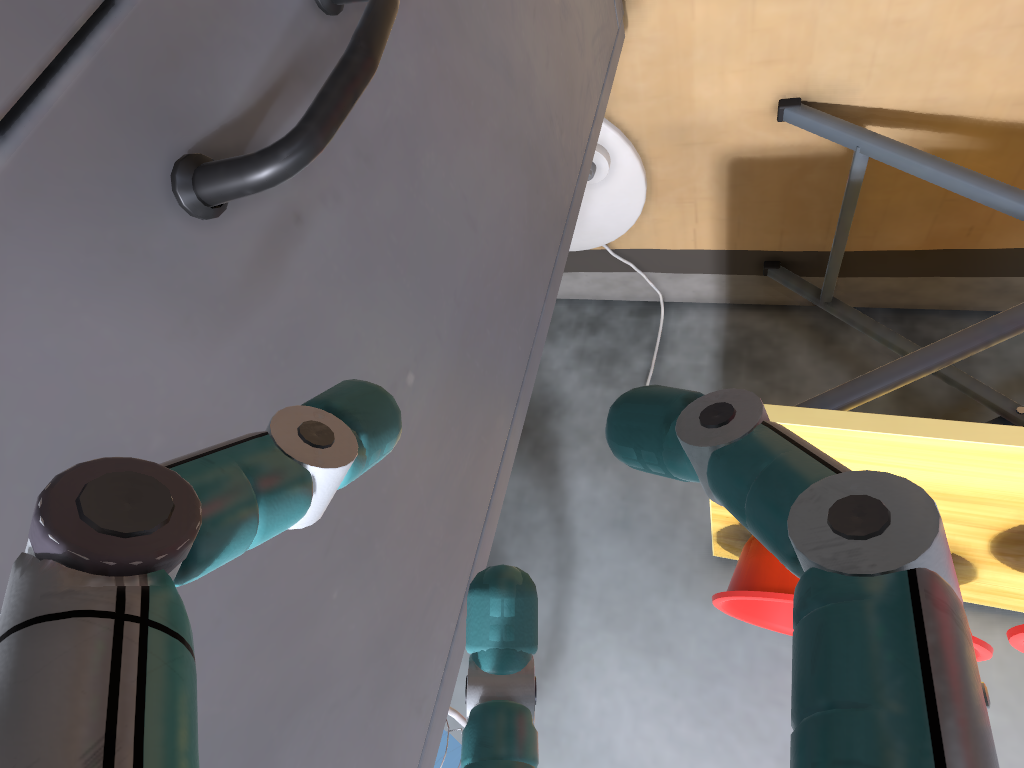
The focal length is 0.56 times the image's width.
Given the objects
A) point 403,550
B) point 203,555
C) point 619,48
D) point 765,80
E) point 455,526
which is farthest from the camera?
point 765,80

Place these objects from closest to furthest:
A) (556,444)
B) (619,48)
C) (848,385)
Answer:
(848,385) → (619,48) → (556,444)

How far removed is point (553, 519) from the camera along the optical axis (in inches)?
41.97

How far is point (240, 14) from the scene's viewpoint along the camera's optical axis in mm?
203

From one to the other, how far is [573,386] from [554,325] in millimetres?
160

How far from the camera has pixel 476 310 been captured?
0.391m

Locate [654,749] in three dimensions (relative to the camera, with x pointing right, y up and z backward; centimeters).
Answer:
(20.8, -53.2, -85.7)

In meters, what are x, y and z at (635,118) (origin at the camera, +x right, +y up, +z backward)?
(0.177, 0.381, -0.844)

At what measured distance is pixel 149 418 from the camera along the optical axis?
0.184 metres

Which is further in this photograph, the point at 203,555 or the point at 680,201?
the point at 680,201

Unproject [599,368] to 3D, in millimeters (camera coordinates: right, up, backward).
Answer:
(177, 31, -1186)

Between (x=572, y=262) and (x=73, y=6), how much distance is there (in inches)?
41.61

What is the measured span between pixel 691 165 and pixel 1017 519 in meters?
0.608

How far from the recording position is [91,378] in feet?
0.548

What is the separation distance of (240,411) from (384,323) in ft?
0.315

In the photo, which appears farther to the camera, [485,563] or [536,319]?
[536,319]

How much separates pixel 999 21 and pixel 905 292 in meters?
0.482

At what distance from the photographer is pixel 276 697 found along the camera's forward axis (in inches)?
9.72

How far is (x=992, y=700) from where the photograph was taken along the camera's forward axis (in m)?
0.771

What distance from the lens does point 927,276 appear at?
3.195 ft

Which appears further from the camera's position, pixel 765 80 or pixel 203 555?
pixel 765 80

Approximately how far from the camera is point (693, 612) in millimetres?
926

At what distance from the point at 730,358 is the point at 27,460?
1.101m
